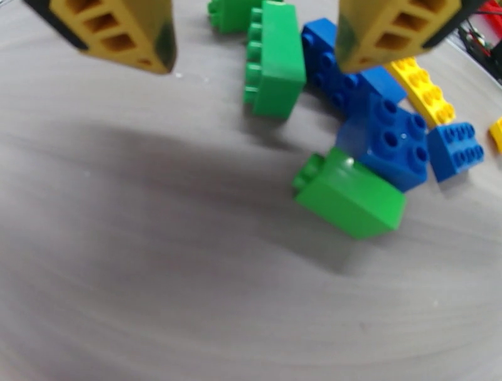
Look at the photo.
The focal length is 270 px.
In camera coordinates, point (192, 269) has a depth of 10.4 cm.
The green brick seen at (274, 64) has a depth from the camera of 10.3 cm.
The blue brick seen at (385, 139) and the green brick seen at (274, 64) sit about 5.5 cm from each other.
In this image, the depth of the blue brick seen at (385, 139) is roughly 9.3 cm.
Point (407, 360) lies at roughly 10.0 cm from the camera.
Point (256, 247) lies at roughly 11.0 cm from the camera.
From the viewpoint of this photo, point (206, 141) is 12.2 cm away.
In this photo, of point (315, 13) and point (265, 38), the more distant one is point (315, 13).
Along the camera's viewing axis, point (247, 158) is 12.2 cm out.
